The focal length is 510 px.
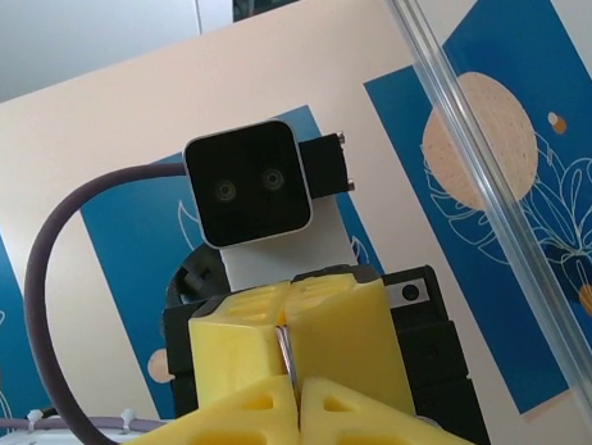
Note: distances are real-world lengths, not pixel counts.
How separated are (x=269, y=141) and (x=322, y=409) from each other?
0.390 ft

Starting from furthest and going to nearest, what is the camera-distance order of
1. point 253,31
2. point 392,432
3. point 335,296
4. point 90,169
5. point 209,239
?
point 253,31
point 90,169
point 209,239
point 335,296
point 392,432

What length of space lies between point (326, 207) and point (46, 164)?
0.74 metres

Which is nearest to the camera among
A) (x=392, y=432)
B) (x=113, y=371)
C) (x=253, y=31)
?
(x=392, y=432)

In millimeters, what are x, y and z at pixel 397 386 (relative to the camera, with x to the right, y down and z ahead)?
(23, 36, 111)

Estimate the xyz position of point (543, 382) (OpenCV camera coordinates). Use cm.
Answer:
(40.9, 26.4, 82.4)

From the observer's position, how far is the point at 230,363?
0.11 m

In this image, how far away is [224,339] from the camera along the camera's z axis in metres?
0.11

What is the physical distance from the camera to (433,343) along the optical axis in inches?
6.62

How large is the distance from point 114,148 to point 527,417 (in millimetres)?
802

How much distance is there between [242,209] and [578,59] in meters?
0.60

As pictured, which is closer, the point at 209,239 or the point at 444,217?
the point at 209,239

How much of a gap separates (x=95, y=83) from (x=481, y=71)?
631 mm

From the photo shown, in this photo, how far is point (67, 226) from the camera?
789 mm

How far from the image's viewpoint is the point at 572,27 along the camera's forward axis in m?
0.61

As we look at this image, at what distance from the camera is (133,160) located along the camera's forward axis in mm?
821

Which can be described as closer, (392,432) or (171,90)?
(392,432)

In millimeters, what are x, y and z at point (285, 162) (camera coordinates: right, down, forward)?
(-4, -22, 181)

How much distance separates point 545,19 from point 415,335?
0.62m

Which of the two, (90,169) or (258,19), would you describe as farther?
(258,19)

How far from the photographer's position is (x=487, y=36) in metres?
0.75

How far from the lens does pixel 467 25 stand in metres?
0.79

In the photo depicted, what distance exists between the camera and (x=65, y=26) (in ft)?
8.60
